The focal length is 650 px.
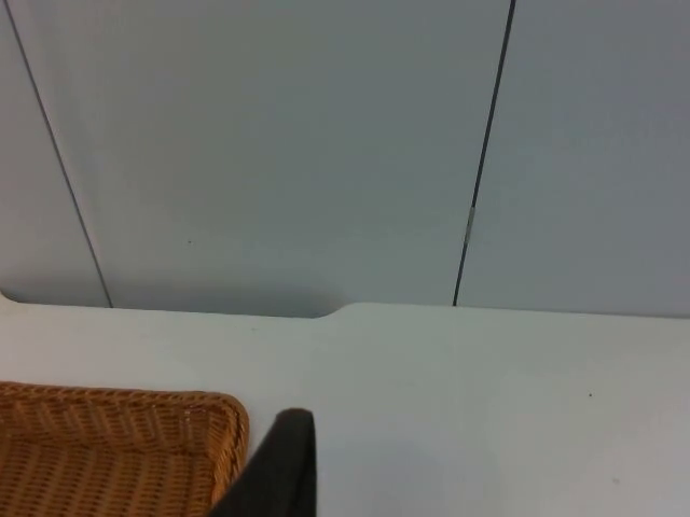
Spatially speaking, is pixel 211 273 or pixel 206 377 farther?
pixel 211 273

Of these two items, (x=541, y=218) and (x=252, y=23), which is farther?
(x=541, y=218)

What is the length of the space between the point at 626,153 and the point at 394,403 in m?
0.32

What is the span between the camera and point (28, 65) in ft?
1.86

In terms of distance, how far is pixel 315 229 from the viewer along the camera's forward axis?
0.68 metres

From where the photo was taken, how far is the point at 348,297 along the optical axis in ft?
2.49

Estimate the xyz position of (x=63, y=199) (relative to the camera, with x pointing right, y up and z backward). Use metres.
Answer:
(-0.287, 0.079, -0.679)

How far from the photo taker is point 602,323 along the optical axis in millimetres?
741

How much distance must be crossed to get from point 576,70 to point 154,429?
46.9 cm

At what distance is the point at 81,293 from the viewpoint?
787 mm

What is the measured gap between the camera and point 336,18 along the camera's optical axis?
51.5 centimetres

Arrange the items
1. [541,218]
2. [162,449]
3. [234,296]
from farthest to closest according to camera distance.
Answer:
[234,296] > [541,218] > [162,449]

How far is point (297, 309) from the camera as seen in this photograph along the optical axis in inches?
30.73

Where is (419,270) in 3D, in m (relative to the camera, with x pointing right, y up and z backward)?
(0.083, 0.007, -0.716)

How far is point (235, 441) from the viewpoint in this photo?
55.3 centimetres

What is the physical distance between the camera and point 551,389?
67.3cm

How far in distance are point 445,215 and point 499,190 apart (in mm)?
59

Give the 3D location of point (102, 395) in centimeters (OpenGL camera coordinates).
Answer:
(-21.1, -10.4, -58.0)

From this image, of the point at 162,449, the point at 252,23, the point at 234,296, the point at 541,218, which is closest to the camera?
the point at 252,23

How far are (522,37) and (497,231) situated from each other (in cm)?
20.7

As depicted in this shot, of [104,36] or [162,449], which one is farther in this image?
[162,449]

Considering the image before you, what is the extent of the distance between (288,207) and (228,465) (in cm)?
25.9

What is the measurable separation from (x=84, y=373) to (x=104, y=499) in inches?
6.34
